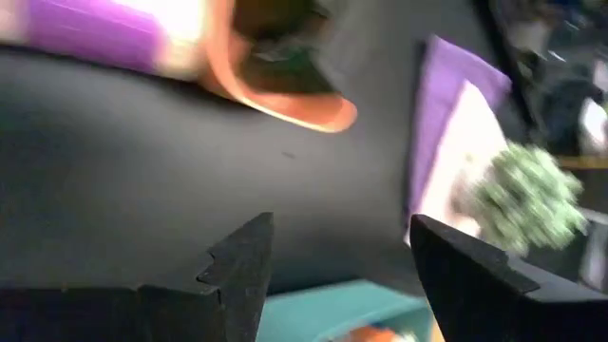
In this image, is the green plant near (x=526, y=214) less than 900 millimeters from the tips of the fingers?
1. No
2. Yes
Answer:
2. Yes
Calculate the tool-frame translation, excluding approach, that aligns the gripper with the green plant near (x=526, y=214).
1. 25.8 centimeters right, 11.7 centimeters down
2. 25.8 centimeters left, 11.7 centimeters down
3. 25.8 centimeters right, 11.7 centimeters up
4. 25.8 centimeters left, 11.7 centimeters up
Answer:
1. 25.8 centimeters right, 11.7 centimeters down
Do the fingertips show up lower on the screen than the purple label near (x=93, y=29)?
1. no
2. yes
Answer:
2. yes
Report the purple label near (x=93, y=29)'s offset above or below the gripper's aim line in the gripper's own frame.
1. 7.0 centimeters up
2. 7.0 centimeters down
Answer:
1. 7.0 centimeters up
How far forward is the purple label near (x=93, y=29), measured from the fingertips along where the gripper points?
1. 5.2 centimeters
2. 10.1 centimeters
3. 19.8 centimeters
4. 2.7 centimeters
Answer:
1. 5.2 centimeters
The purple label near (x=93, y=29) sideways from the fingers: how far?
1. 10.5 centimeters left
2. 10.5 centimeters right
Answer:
1. 10.5 centimeters left
